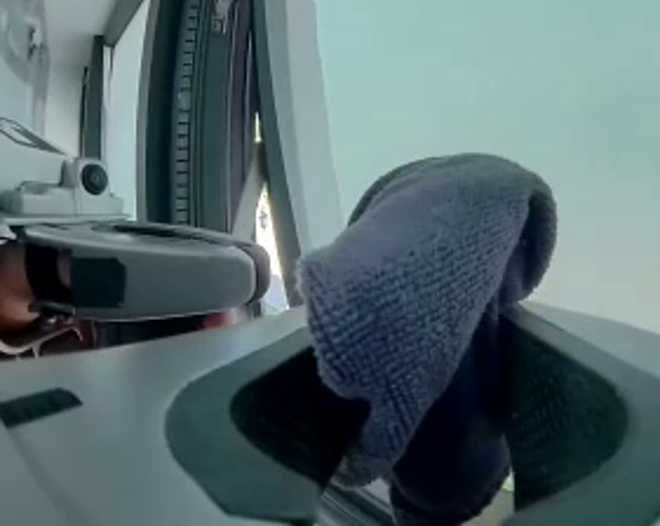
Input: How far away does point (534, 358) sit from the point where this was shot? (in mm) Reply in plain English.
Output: Its depth is about 74 mm.
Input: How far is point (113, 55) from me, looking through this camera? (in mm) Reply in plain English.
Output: 1544 mm from the camera.
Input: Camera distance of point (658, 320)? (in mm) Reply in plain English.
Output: Point (658, 320) sits about 219 mm away.
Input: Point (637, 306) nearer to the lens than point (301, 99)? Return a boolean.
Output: true
